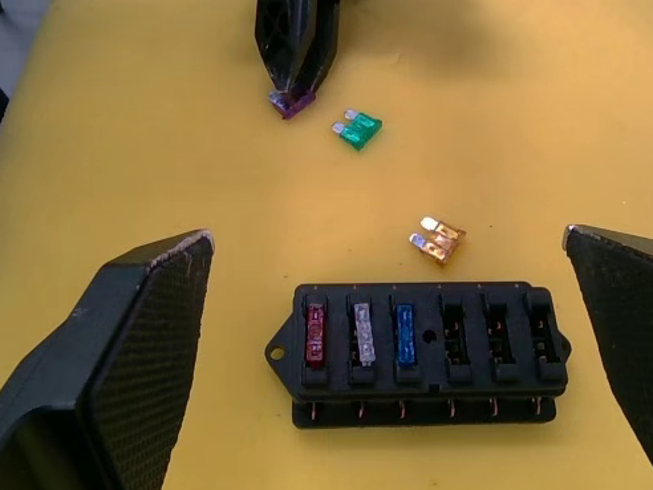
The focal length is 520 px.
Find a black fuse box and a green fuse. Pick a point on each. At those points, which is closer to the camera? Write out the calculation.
Black fuse box: pixel (457, 353), depth ≈ 16.9 cm
Green fuse: pixel (362, 128), depth ≈ 23.6 cm
Compare the depths: 16.9 < 23.6
Closer: black fuse box
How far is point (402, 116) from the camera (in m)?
0.24
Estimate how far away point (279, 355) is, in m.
0.19
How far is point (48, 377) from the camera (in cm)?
5.8
